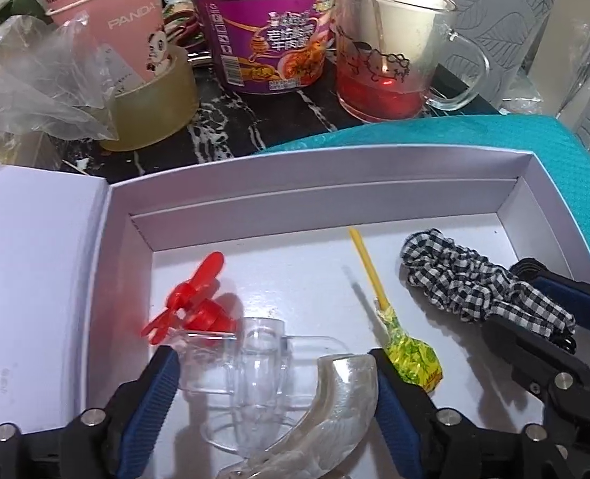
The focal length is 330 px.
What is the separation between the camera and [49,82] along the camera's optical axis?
0.403ft

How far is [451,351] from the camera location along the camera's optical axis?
143mm

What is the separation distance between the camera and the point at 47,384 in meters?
0.074

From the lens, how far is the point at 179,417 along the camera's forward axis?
12.6 cm

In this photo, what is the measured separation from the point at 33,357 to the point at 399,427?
11.4 cm

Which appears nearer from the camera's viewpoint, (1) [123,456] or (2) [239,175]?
(1) [123,456]

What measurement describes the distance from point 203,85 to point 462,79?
44.4cm

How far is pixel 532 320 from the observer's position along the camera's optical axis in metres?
0.101

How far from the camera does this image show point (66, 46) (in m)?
0.125

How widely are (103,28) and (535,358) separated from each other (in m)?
0.283

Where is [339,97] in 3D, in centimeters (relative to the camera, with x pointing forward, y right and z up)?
(25.4, 3.8, 11.9)

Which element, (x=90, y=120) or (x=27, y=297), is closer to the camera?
(x=27, y=297)

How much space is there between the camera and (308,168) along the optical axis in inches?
5.57

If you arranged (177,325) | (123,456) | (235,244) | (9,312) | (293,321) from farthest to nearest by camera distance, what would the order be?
(235,244)
(293,321)
(177,325)
(9,312)
(123,456)

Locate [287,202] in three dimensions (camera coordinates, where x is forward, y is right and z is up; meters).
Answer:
(0.155, -0.003, 0.018)

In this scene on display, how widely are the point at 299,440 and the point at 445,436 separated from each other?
0.148ft

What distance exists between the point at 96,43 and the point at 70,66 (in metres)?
0.037

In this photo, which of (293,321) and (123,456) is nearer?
(123,456)

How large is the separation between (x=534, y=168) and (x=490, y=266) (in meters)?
0.072

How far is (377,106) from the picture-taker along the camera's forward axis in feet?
0.759

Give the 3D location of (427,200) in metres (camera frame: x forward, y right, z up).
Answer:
(0.167, 0.072, 0.022)

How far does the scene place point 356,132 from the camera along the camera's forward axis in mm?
226

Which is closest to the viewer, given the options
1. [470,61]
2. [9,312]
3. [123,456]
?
[123,456]
